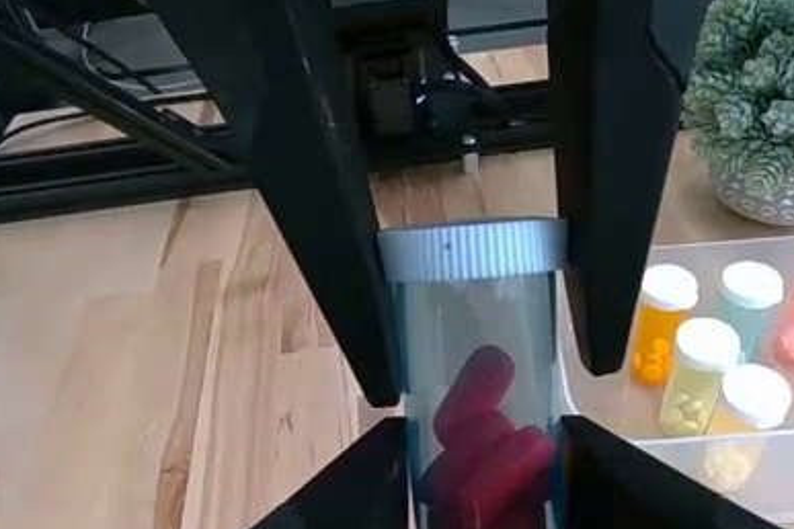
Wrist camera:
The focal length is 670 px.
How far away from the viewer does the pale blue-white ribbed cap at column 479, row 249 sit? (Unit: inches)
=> 3.3 in
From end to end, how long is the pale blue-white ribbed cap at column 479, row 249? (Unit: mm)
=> 24 mm
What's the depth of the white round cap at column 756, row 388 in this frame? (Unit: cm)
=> 26.5 cm
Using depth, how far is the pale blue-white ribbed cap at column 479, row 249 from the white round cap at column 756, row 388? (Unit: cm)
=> 22.3 cm
